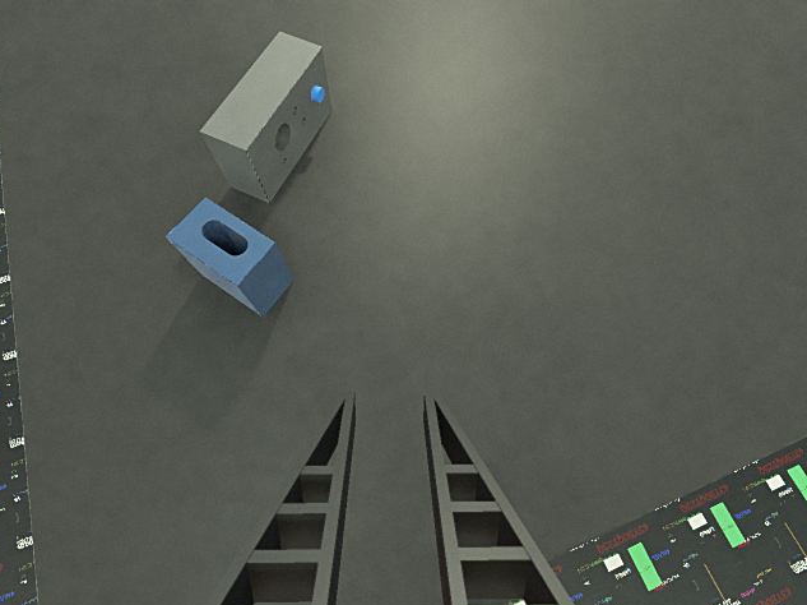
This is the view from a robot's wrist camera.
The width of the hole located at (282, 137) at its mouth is 0.023 m.
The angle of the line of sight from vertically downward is 21°.
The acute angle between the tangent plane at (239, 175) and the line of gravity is 0°.
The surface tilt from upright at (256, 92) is 90°.
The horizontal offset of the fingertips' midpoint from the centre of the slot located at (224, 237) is 0.174 m.
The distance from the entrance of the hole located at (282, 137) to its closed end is 0.009 m.
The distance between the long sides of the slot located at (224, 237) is 0.015 m.
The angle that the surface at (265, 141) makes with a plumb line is 0°.
